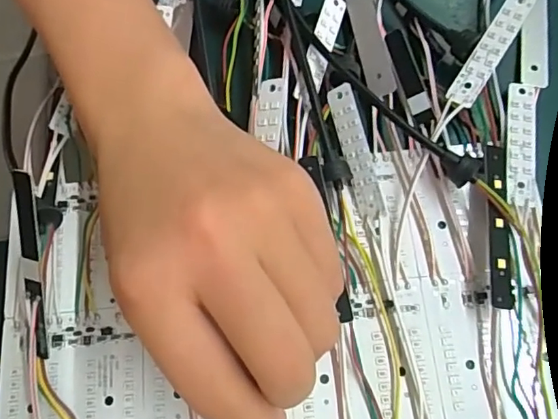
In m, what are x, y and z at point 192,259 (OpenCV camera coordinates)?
(-0.024, 0.014, 0.142)

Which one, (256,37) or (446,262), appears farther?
(256,37)

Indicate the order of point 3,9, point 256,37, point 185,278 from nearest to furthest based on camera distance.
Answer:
1. point 185,278
2. point 256,37
3. point 3,9

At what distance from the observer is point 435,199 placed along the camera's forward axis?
0.227m

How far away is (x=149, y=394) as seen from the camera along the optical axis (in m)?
0.205

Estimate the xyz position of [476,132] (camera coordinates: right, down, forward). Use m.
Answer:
(0.088, -0.034, 0.234)

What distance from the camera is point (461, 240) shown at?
8.72 inches

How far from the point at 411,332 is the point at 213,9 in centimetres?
17.5

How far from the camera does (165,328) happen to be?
146mm

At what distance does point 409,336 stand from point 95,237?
138 millimetres

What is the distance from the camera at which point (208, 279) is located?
0.143 metres

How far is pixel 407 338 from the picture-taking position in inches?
8.18

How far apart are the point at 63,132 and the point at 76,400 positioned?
11.7cm

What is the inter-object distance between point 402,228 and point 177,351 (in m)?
0.112

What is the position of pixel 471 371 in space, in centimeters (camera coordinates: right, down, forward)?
(7.5, 6.3, 20.4)

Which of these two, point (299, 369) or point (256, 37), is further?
point (256, 37)

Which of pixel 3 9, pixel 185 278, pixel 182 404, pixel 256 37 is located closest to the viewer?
pixel 185 278

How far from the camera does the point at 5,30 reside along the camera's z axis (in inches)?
42.16

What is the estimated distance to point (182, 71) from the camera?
0.657ft

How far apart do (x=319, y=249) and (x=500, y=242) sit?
0.088 metres

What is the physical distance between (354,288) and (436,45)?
121 mm

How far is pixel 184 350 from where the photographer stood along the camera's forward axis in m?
0.149

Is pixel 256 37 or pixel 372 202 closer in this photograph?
pixel 372 202
